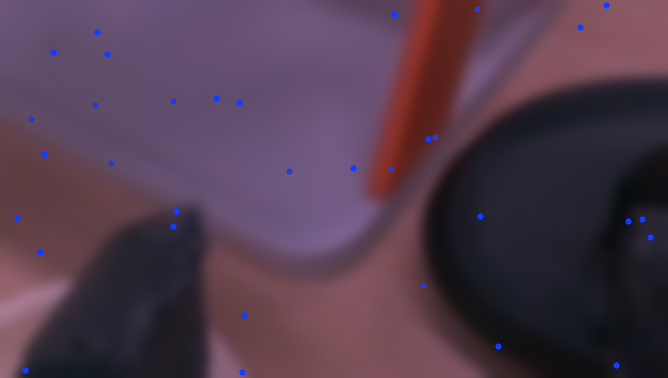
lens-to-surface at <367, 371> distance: 23.1 cm
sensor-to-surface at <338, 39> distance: 30.8 cm
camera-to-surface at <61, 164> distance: 30.8 cm
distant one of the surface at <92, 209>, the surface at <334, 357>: the surface at <92, 209>
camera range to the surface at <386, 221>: 25.7 cm
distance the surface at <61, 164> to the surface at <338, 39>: 11.3 cm
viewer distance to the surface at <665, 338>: 8.8 cm
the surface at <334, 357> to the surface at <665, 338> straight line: 15.5 cm
